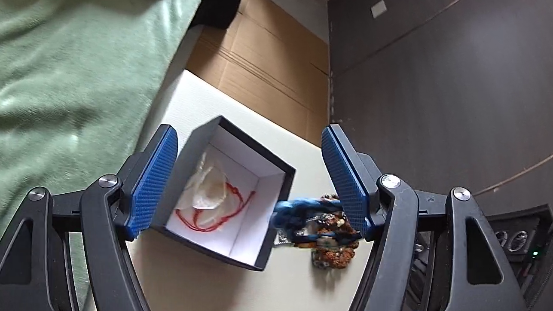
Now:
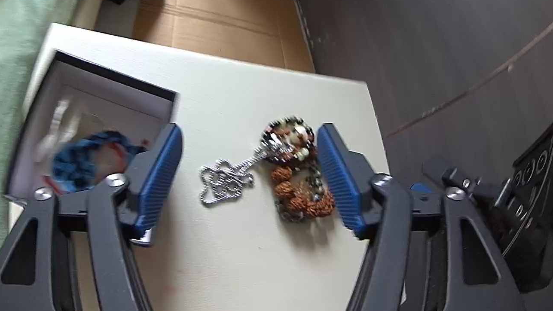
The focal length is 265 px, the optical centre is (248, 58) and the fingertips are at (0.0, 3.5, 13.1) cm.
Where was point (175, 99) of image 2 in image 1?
[294, 174]
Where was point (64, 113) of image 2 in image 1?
[204, 161]
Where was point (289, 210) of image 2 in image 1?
[321, 259]
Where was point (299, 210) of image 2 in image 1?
[328, 260]
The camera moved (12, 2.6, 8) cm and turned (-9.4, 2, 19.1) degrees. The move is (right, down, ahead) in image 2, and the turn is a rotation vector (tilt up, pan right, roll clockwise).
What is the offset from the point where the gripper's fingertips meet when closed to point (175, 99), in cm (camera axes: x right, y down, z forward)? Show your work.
In image 1: (294, 174)
Lens distortion: too large to triangulate
Depth ≈ 18.6 cm
Right of the camera ≈ -5.3 cm
Down from the camera ≈ 2.9 cm
Offset = (right, down, depth) − fingertips = (-5.3, 2.9, 18.6) − (0.0, 3.5, 13.1) = (-5.3, -0.6, 5.5) cm
Between the fingers? no
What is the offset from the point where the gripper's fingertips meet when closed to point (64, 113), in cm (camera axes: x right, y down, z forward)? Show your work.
In image 1: (204, 161)
Lens distortion: too large to triangulate
Depth ≈ 17.2 cm
Right of the camera ≈ -14.7 cm
Down from the camera ≈ 4.4 cm
Offset = (right, down, depth) − fingertips = (-14.7, 4.4, 17.2) − (0.0, 3.5, 13.1) = (-14.7, 0.9, 4.1) cm
Between the fingers? no
